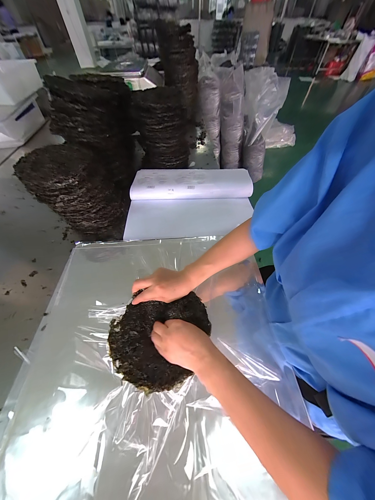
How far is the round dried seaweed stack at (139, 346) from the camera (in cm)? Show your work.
Edge pixels: (108, 335), (210, 335)
True span ≈ 20.4 cm
Span in the image = 210 - 108 = 102 px
Focal length ≈ 170 px
Distance from the camera = focal length · true span / span in the image = 170 · 20.4 / 102 = 34.0 cm
